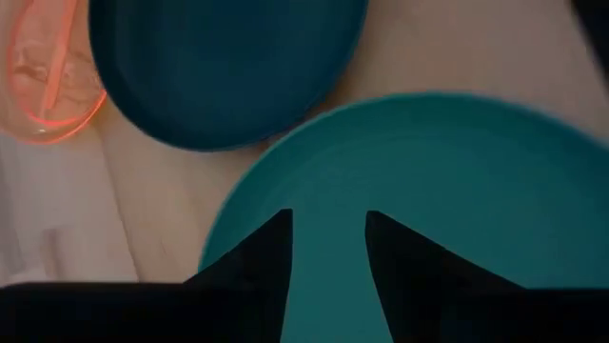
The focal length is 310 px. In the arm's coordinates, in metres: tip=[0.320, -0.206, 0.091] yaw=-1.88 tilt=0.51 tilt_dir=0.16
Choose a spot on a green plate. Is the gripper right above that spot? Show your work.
Green plate: at (482, 174)
Spot straight below the gripper: (357, 220)
Offset right in the picture ≈ 0.070 m
Offset up in the picture ≈ 0.024 m
Picture right, in the arm's axes = (cos(yaw), sin(yaw)) = (cos(-1.88), sin(-1.88)) = (-0.304, -0.953)
Picture up, in the arm's axes = (-sin(yaw), cos(yaw)) = (0.953, -0.304)
Move = offset right × picture right + offset up × picture up = 0.070 × (-0.304, -0.953) + 0.024 × (0.953, -0.304) = (0.002, -0.074) m
Goal = tip + move = (0.320, -0.206) + (0.002, -0.074) = (0.322, -0.280) m
Length of the move = √(0.002² + (-0.074)²) = 0.074 m
Lined up (within 0.02 m)? 0.074 ≥ 0.02, so no
